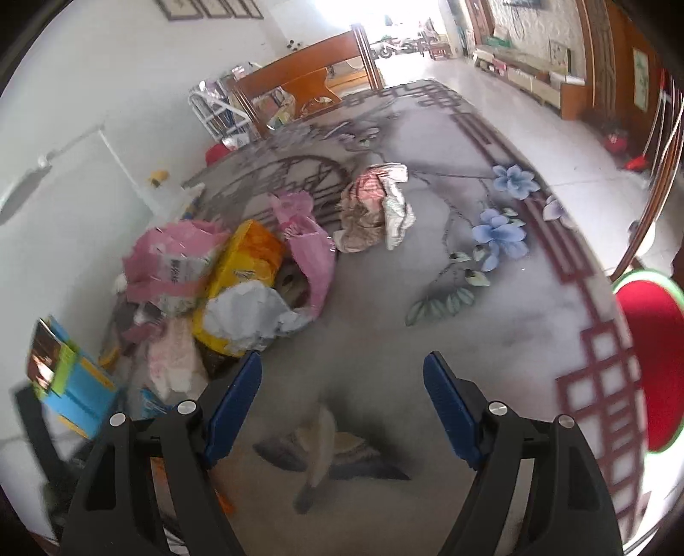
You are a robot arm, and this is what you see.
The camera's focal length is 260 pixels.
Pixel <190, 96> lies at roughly 772 mm from the camera.
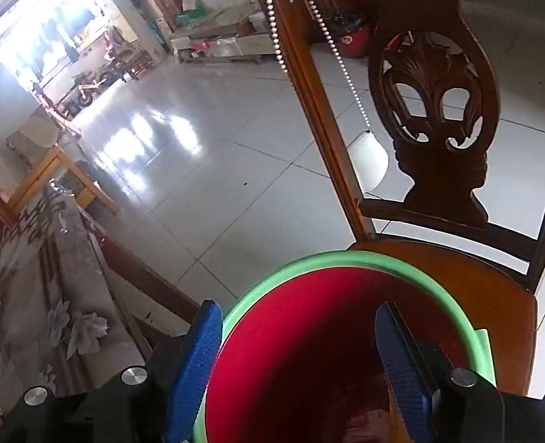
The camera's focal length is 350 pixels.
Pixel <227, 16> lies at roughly 2642 mm from the camera.
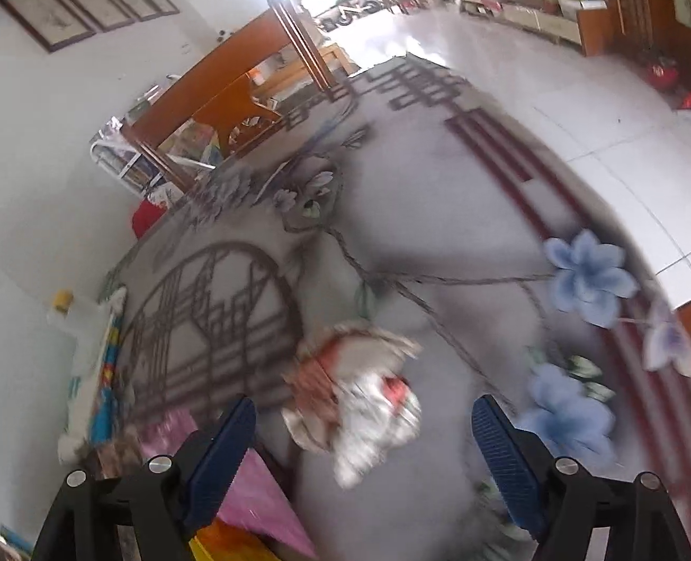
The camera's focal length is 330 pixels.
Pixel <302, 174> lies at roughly 369 mm from the camera.
